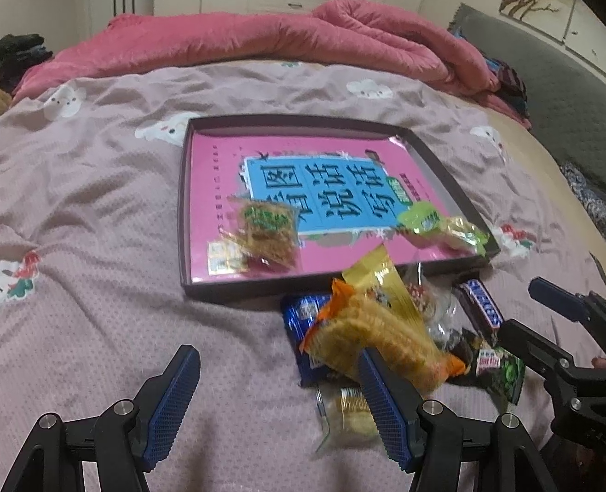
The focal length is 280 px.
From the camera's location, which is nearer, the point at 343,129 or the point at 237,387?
the point at 237,387

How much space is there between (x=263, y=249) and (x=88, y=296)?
132 mm

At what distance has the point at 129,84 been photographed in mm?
342

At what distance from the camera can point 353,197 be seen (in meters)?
0.287

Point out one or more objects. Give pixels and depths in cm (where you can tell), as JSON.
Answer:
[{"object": "rumpled pink quilt", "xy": [287, 39], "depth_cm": 59.3}, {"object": "clear cracker pack", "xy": [267, 228]}, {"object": "blue pack", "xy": [303, 320]}, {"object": "grey headboard", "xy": [572, 99]}, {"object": "dark shallow box", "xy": [222, 290], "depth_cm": 17.2}]

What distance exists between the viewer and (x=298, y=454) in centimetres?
13.7

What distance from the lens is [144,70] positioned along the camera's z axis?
1.523ft

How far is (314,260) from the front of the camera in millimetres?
229

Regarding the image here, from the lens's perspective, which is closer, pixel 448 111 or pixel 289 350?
pixel 289 350

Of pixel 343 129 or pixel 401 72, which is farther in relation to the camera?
pixel 401 72

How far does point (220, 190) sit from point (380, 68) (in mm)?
713

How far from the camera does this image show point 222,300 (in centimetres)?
17.9

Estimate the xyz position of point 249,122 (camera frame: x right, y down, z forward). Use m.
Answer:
(-0.062, -0.152, 0.319)

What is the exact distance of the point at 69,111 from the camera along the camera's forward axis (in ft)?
1.043

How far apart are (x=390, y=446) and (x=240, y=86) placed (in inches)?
18.95

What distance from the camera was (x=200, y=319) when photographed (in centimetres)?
17.0

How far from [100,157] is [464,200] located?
1.409ft

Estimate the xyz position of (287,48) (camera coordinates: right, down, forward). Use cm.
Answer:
(-2.8, -52.3, 61.8)
